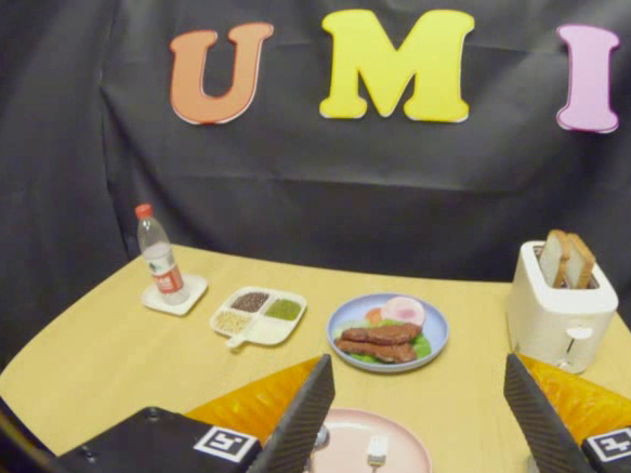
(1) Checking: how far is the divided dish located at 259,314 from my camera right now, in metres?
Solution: 0.632 metres.
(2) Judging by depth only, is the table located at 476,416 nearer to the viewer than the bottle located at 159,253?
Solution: Yes.
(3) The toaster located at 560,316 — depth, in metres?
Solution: 0.354 metres.
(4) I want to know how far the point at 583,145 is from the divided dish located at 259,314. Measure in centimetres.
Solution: 78.8 centimetres.
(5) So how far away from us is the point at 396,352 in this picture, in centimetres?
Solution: 48.8 centimetres.
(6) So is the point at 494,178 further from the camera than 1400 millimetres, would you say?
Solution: No.
